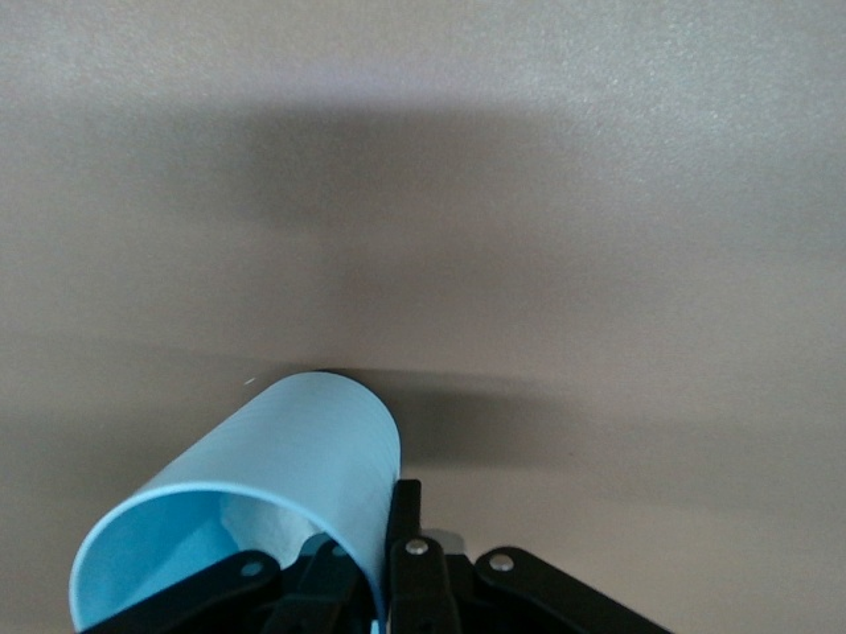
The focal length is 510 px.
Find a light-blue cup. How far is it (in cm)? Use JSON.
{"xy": [300, 465], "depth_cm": 12.8}
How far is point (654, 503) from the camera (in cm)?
20.0
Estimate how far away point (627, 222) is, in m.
0.163
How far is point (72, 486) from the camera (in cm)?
23.3
